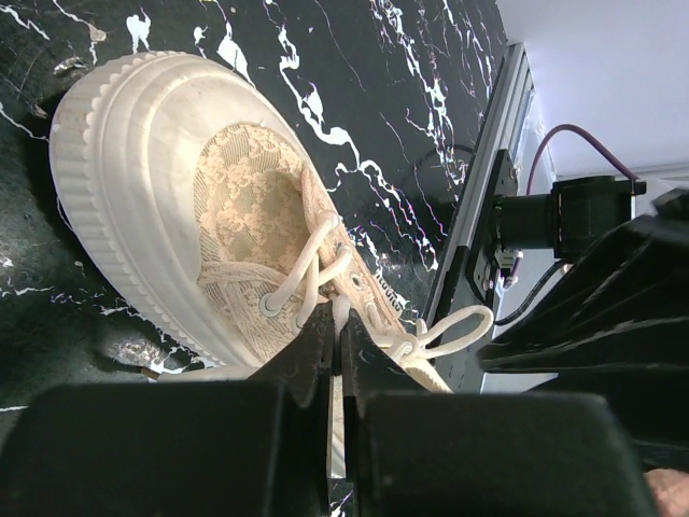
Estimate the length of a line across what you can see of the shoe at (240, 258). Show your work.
Physical size ≈ 8.9 cm
Edges: (170, 334), (318, 177)
Apparent size = √((318 - 170)² + (334 - 177)²) = 216 px
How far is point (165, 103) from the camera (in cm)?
12.7
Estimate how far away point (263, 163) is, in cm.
16.9
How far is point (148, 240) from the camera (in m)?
0.127
